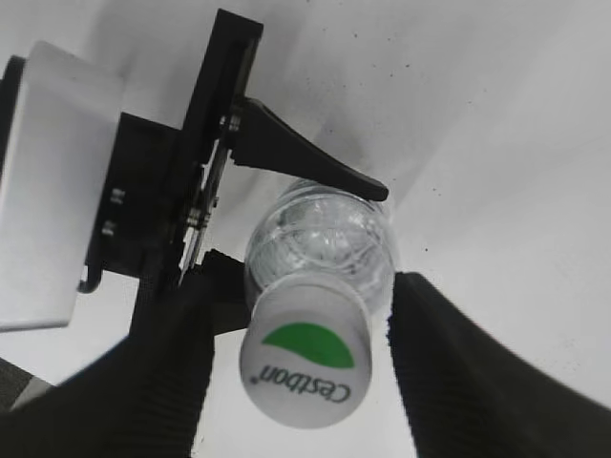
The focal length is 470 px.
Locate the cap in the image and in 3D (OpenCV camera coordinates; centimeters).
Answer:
(303, 354), at (-0.1, 3.2, 10.5)

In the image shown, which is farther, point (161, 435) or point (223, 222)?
point (223, 222)

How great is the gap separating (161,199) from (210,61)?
0.186 ft

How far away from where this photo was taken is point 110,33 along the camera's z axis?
271 mm

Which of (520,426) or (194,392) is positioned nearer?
(520,426)

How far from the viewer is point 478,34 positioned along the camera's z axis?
24.8 centimetres

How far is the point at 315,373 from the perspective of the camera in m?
0.105

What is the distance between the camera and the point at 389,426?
30.6 centimetres

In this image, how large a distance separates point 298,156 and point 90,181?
3.55 inches

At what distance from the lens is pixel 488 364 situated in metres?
0.078

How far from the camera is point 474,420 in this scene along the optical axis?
0.069 metres

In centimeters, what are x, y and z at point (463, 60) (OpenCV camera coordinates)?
(8.3, -8.1, 25.2)

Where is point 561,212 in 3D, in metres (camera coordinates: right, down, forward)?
(0.141, 0.000, 0.263)

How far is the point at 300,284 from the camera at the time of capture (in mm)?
114

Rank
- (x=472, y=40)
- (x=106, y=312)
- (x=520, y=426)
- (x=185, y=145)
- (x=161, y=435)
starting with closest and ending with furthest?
(x=520, y=426), (x=161, y=435), (x=185, y=145), (x=472, y=40), (x=106, y=312)

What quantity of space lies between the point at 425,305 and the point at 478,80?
7.54 inches

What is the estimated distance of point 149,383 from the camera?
75 millimetres

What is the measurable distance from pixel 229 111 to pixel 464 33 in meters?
0.142
